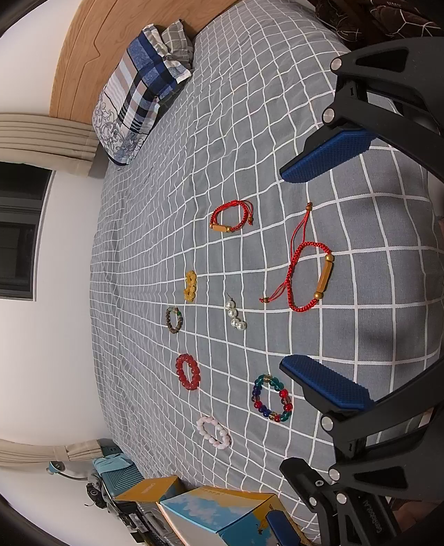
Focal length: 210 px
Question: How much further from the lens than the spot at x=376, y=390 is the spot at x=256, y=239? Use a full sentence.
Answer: The camera's distance to the spot at x=256, y=239 is greater than its distance to the spot at x=376, y=390 by 0.134 m.

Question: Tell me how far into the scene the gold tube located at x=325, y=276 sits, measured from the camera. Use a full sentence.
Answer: The gold tube located at x=325, y=276 lies at roughly 0.179 m from the camera.

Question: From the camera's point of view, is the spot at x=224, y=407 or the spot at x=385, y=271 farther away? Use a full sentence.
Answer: Comparing how far the spot at x=385, y=271 and the spot at x=224, y=407 are from the camera, the farther is the spot at x=224, y=407.

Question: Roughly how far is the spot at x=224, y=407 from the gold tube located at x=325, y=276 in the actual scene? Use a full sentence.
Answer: The estimated distance from the gold tube located at x=325, y=276 to the spot at x=224, y=407 is 0.248 m.

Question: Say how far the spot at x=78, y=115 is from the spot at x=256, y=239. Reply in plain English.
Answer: Straight-line distance, the spot at x=78, y=115 to the spot at x=256, y=239: 1.350 m.

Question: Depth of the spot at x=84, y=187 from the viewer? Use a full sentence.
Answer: The spot at x=84, y=187 has a depth from the camera of 1.052 m.

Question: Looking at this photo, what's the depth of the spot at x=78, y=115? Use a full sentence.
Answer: The distance from the camera to the spot at x=78, y=115 comes out to 0.778 m.

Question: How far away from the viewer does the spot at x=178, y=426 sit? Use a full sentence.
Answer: Along the camera's viewing axis, the spot at x=178, y=426 is 0.391 m out.

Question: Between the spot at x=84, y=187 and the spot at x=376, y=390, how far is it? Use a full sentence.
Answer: The spot at x=84, y=187 lies at a distance from the spot at x=376, y=390 of about 1.494 m.

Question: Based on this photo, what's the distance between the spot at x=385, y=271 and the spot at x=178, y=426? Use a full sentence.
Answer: The spot at x=385, y=271 and the spot at x=178, y=426 sit about 0.493 m from each other.

